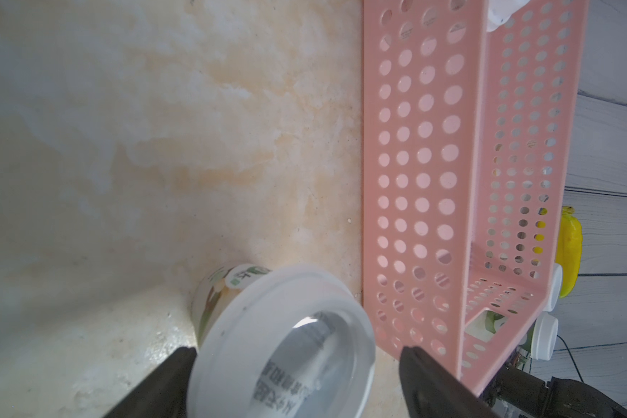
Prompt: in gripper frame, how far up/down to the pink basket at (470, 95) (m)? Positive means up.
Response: 0.084

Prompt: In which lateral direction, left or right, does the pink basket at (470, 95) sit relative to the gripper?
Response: right

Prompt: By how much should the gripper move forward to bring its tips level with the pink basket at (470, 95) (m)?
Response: 0.076

